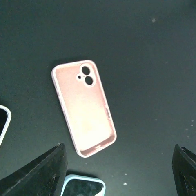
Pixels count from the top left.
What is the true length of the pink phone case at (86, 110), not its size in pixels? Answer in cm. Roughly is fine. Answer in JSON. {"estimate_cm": 15}
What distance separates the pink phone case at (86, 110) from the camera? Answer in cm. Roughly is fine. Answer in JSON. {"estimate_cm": 27}
